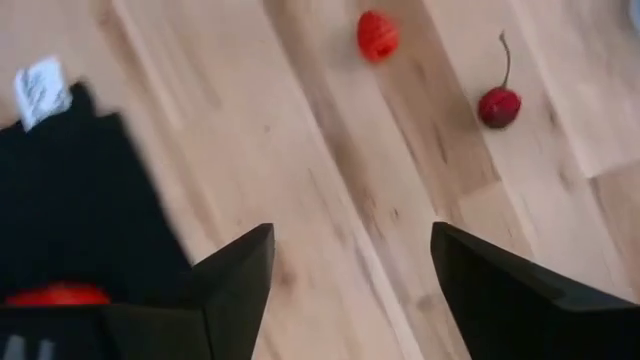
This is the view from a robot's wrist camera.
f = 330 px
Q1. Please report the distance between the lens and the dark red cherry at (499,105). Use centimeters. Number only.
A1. 17.9

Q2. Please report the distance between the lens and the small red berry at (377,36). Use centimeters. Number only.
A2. 17.8

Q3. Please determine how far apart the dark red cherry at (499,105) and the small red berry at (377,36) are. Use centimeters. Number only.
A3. 7.8

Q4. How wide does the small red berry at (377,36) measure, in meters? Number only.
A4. 0.026

